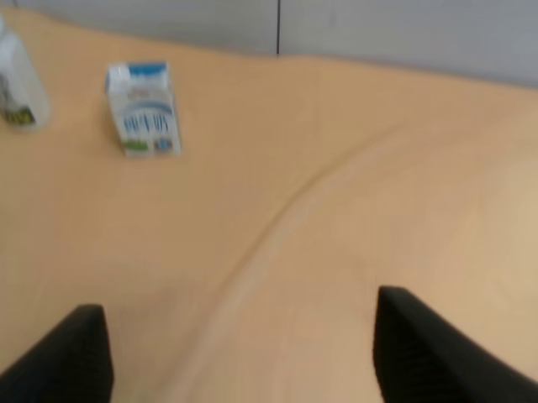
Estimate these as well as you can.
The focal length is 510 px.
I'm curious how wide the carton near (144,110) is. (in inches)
2.6 inches
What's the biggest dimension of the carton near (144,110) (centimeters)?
10.3 centimeters
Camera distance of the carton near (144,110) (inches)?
20.9 inches
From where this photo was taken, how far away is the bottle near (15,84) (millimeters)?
555 millimeters
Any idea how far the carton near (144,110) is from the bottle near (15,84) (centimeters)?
14.8 centimeters
